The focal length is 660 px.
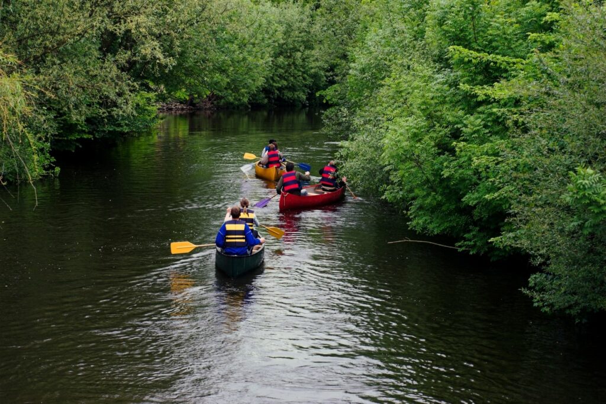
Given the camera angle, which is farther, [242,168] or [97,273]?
[242,168]

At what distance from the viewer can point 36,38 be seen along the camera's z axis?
22.6 metres

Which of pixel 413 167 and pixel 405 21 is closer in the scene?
pixel 413 167

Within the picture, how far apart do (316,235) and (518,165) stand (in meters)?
7.08

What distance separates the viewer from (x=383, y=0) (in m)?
38.5

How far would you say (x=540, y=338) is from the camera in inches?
470

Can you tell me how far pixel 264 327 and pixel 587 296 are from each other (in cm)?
580

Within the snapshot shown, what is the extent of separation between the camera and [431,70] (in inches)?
713

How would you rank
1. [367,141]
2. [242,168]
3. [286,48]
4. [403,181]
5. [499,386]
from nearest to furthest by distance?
[499,386]
[403,181]
[367,141]
[242,168]
[286,48]

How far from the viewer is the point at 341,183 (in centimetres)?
2366

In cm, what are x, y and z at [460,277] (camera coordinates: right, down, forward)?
(369, 177, 1531)

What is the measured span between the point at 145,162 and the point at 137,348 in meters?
20.5

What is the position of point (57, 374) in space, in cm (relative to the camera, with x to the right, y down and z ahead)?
(-382, 269, 1018)

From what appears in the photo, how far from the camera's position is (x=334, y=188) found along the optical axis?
77.9ft

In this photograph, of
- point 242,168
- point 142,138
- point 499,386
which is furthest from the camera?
point 142,138

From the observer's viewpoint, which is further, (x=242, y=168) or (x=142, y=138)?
(x=142, y=138)

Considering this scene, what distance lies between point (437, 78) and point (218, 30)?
26622mm

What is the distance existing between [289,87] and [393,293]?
6065 cm

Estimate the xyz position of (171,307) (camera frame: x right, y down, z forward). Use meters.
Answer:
(-2.62, 2.09, 13.02)

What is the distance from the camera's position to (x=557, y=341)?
11852mm

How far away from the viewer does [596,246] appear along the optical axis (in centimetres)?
1102

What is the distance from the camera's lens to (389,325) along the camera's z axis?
12.4 m

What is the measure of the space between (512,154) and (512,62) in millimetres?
3908
